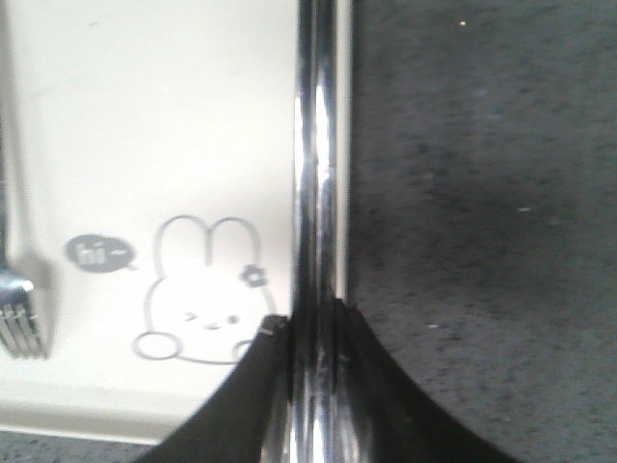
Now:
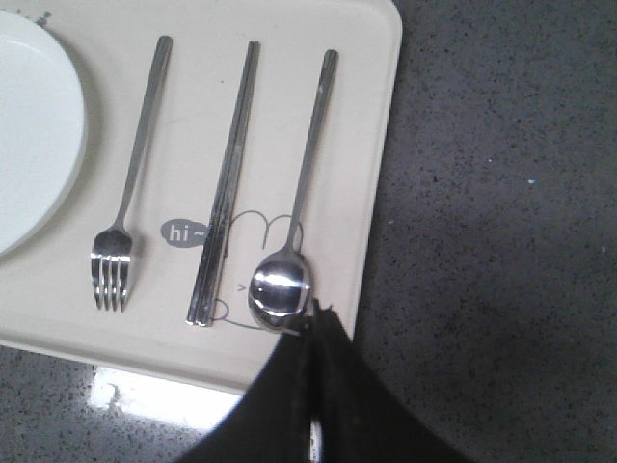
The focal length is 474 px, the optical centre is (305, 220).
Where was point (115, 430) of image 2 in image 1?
out of view
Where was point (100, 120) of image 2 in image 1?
out of view
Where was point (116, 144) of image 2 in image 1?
out of view
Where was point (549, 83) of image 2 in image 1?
out of view
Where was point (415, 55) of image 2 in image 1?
out of view
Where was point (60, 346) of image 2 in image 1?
out of view
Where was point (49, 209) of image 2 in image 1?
out of view
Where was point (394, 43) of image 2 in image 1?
out of view
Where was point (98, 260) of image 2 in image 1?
out of view
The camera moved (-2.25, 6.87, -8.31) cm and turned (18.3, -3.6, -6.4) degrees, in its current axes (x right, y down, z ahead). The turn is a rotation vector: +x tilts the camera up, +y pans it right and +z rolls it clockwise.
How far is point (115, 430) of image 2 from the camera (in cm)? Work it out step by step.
Same point in image 1: out of view, so can't triangulate
Depth ≈ 27.4 cm
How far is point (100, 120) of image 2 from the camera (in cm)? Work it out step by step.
Same point in image 1: out of view, so can't triangulate
Depth ≈ 31.9 cm
